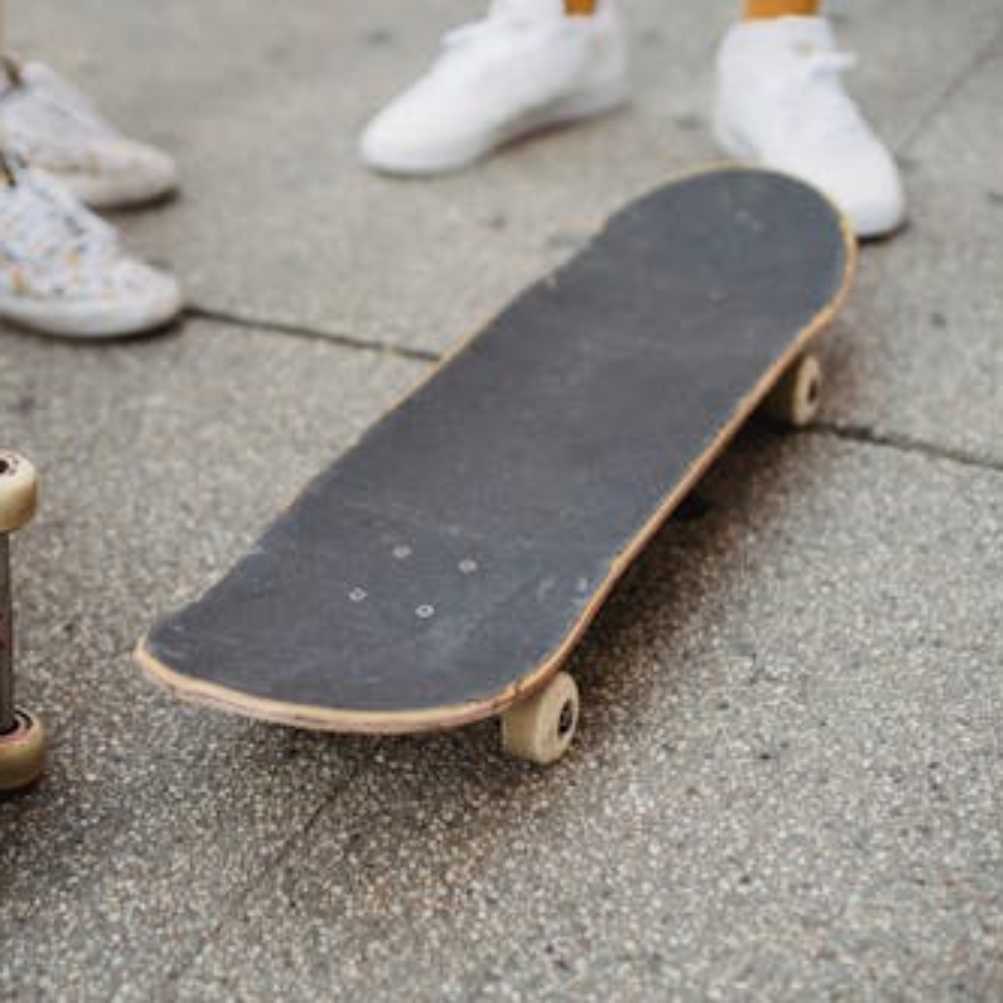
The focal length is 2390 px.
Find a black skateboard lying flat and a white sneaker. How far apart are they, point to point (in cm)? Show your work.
Black skateboard lying flat: at (522, 477), depth: about 169.9 cm
White sneaker: at (37, 257), depth: about 203.4 cm
Gap in the image plane: about 43.9 cm
Depth gap = 203.4 - 169.9 = 33.5 cm
Straight-line distance = sqrt(gap in the image plane^2 + depth gap^2) = sqrt(43.9^2 + 33.5^2) = 55.2 cm
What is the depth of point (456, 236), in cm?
224.8
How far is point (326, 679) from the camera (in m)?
1.482
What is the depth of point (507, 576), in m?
1.590
